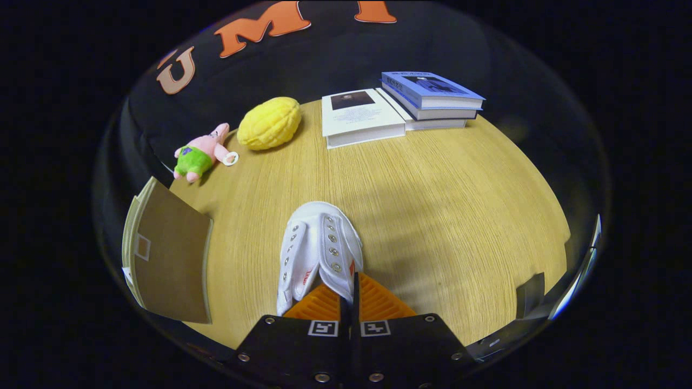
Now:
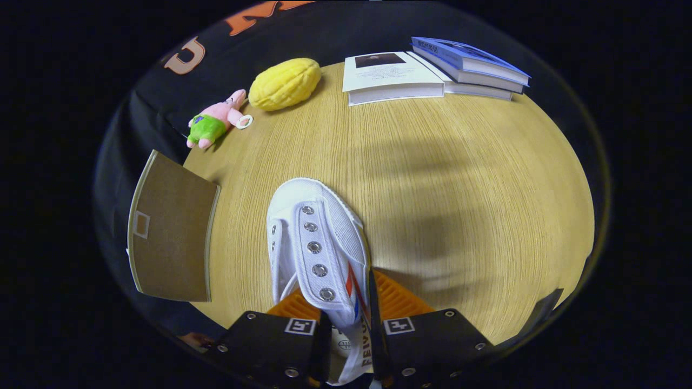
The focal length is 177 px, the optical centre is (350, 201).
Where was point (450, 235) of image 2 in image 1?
[417, 247]
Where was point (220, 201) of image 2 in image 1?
[215, 233]
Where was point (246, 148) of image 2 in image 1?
[236, 185]
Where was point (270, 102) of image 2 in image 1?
[258, 142]
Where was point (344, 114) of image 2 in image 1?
[324, 156]
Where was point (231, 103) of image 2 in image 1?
[216, 137]
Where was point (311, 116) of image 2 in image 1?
[294, 157]
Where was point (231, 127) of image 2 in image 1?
[217, 163]
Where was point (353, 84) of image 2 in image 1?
[331, 129]
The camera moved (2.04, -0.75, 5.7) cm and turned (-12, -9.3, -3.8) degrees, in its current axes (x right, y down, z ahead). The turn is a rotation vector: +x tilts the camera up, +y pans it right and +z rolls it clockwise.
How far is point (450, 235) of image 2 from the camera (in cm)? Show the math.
In image 1: (417, 247)
Lens distortion: too large to triangulate
Depth by eye ~ 16.6 cm
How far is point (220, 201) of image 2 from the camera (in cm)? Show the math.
In image 1: (215, 233)
Lens distortion: too large to triangulate
Depth by eye ~ 28.8 cm
